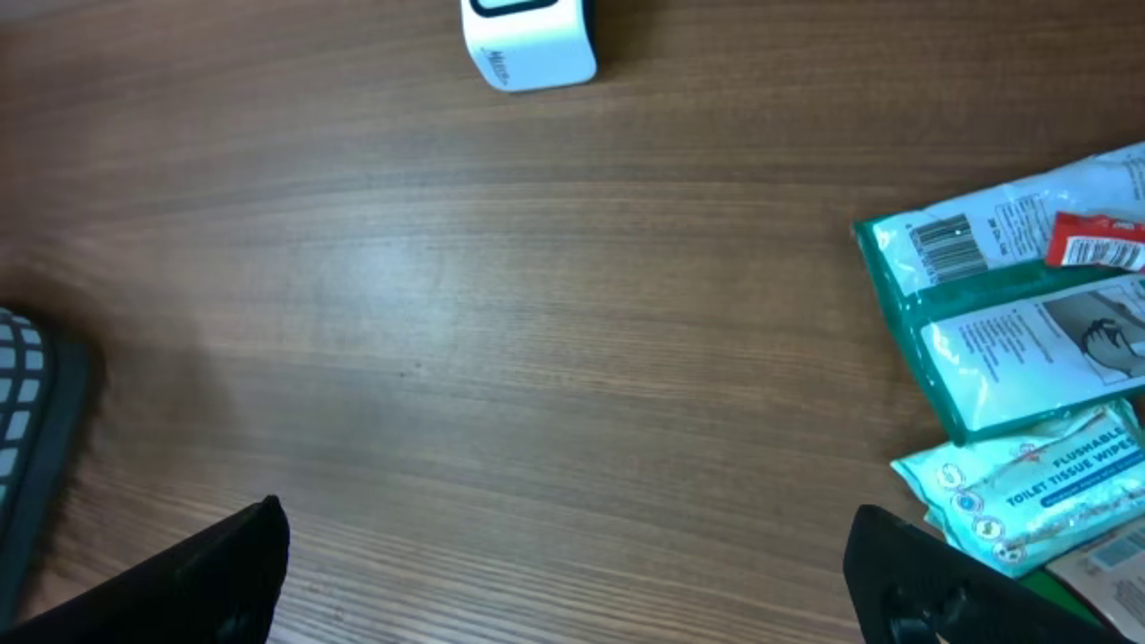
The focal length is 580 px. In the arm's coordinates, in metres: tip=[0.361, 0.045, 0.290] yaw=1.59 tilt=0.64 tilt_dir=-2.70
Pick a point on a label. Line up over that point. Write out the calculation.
Label: at (1031, 356)
Going straight down, the gripper lands at: (701, 440)
Error right in the image ≈ 0.171 m
Error up in the image ≈ 0.049 m
Image right, in the arm's axes = (cos(yaw), sin(yaw)) = (cos(1.59), sin(1.59)) = (-0.019, 1.000)
Image up, in the arm's axes = (-sin(yaw), cos(yaw)) = (-1.000, -0.019)
Move = error right × image right + error up × image up = 0.171 × (-0.019, 1.000) + 0.049 × (-1.000, -0.019) = (-0.052, 0.170) m
New position = tip + move = (0.361, 0.045) + (-0.052, 0.170) = (0.309, 0.215) m
Length of the move = √((-0.052)² + 0.170²) = 0.178 m
Lined up already (within 0.02 m)? 0.178 ≥ 0.02, so no
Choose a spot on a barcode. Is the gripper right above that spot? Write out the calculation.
Barcode: at (943, 242)
Going straight down, the gripper lands at: (701, 440)
Error right in the image ≈ 0.140 m
Error up in the image ≈ 0.116 m
Image right, in the arm's axes = (cos(yaw), sin(yaw)) = (cos(1.59), sin(1.59)) = (-0.019, 1.000)
Image up, in the arm's axes = (-sin(yaw), cos(yaw)) = (-1.000, -0.019)
Move = error right × image right + error up × image up = 0.140 × (-0.019, 1.000) + 0.116 × (-1.000, -0.019) = (-0.119, 0.138) m
New position = tip + move = (0.361, 0.045) + (-0.119, 0.138) = (0.242, 0.183) m
Length of the move = √((-0.119)² + 0.138²) = 0.182 m
Lined up (within 0.02 m)? 0.182 ≥ 0.02, so no
